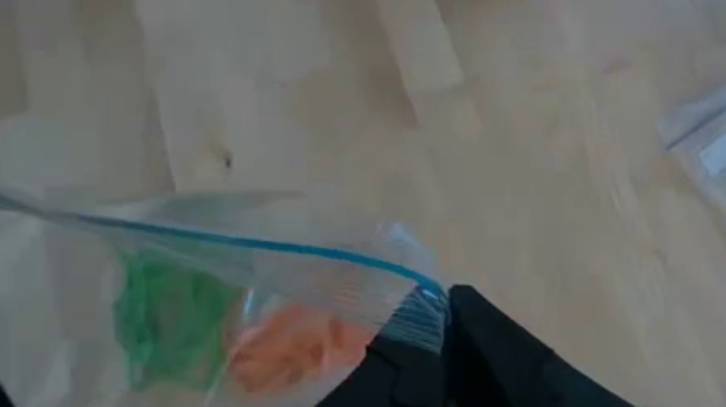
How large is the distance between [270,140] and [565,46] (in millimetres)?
227

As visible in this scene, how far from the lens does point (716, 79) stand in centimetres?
38.1

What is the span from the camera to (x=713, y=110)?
0.372 m

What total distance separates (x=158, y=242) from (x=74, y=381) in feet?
0.316

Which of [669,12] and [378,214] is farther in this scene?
[669,12]

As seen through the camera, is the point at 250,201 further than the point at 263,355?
Yes

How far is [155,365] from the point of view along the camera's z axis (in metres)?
0.330

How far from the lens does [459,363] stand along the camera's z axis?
8.4 cm

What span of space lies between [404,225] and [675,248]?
0.602ft

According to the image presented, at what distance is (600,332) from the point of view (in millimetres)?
332

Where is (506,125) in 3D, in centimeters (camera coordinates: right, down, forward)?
(10.2, -5.5, 37.5)

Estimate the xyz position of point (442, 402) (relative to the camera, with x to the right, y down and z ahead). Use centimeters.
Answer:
(1.0, 2.4, 6.4)

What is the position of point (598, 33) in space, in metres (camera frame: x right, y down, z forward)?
(0.178, -0.128, 0.395)

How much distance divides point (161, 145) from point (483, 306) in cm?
32.9

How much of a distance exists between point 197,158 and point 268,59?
88 mm

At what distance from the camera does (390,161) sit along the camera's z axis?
0.368 meters

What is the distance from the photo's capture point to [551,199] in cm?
35.9

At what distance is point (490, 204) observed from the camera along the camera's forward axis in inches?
14.10

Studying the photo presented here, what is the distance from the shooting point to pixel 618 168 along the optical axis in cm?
36.4

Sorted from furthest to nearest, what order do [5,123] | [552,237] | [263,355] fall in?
[5,123] > [552,237] > [263,355]

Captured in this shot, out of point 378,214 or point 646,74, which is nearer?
point 378,214

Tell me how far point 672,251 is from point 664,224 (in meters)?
0.020

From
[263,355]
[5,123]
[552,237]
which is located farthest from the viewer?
[5,123]
